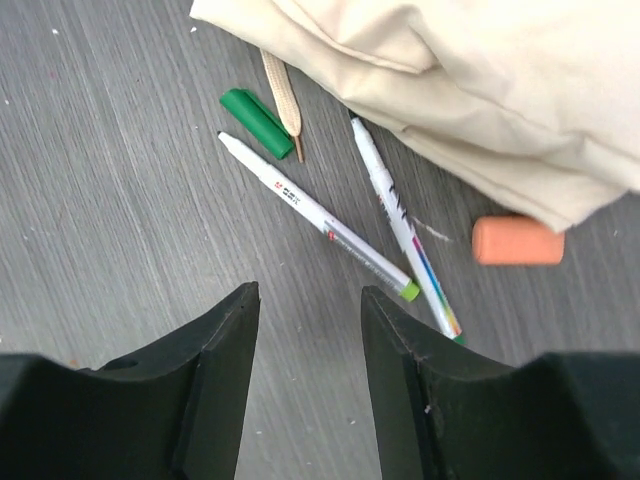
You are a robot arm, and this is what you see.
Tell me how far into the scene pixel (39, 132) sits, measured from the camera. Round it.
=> About 21 centimetres
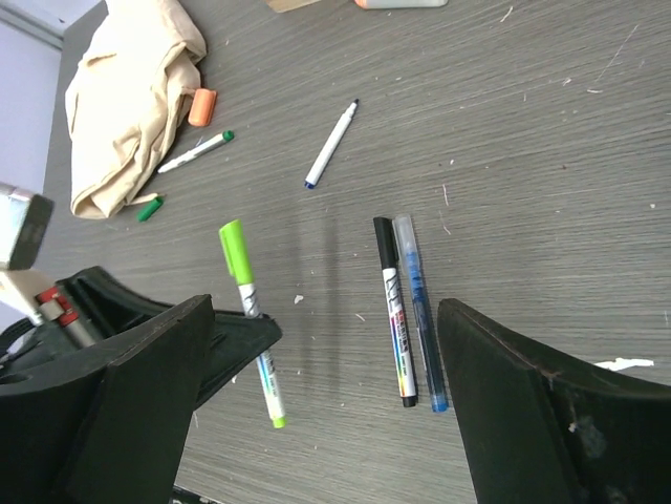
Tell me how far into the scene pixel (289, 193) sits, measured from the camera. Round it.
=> About 39 centimetres
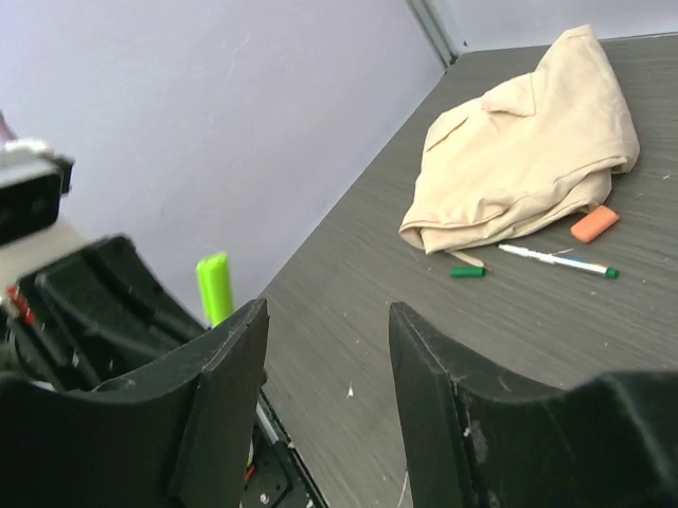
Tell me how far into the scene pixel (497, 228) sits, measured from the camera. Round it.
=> About 48 centimetres
